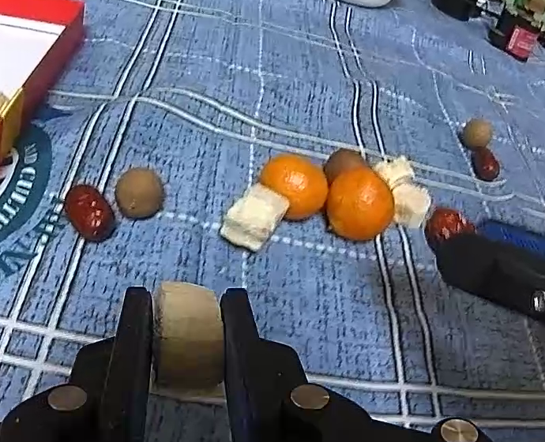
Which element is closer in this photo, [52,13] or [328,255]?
[328,255]

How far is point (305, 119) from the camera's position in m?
0.303

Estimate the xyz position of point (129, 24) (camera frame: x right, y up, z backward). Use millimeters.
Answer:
(-104, 148, -333)

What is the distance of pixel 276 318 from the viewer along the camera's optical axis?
0.649 feet

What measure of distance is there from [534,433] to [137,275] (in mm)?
195

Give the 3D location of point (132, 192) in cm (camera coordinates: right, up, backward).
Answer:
(-6.0, 1.2, -20.1)

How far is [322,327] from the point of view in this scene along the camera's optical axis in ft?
0.661

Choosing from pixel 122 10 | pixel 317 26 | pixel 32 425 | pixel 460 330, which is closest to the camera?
pixel 32 425

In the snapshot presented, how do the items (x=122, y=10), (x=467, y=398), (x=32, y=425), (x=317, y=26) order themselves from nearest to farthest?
(x=32, y=425)
(x=467, y=398)
(x=122, y=10)
(x=317, y=26)

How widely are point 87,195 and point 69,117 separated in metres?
0.071

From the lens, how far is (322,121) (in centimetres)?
30.8

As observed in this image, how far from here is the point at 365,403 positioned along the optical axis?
181 millimetres

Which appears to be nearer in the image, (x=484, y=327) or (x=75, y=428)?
(x=75, y=428)

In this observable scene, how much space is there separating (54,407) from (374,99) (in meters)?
0.314

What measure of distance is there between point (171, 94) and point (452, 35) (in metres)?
0.389

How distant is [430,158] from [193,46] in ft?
0.605

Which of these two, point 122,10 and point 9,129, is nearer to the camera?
point 9,129

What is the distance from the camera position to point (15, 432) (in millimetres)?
65

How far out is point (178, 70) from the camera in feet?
0.998

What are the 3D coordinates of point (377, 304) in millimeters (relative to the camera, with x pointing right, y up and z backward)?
(48, -38, -217)

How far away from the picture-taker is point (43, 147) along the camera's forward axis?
215 millimetres

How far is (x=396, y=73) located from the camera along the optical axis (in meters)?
0.387
